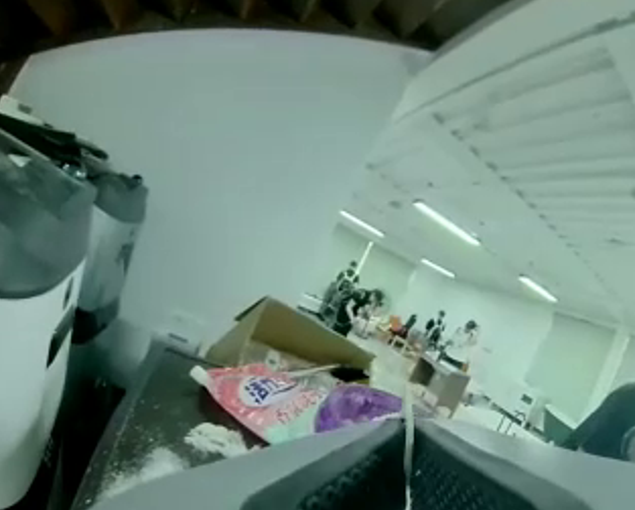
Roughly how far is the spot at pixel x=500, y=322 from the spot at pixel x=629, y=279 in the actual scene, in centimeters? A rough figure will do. The Euclidean distance from the spot at pixel x=500, y=322 to the spot at pixel x=629, y=279 measures 299 cm.
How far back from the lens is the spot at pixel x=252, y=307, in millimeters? In this image, the depth of the spot at pixel x=252, y=307 is roughly 1113 mm.
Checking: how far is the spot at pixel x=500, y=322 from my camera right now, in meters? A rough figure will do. Relative to the camera, the spot at pixel x=500, y=322 sits at a depth of 5.36 m.
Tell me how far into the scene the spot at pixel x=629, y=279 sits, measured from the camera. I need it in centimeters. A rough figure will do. From where the picture was taken, the spot at pixel x=629, y=279 is about 258 cm away.
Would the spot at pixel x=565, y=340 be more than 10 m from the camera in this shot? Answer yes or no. No.
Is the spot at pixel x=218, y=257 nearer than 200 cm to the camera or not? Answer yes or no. Yes.
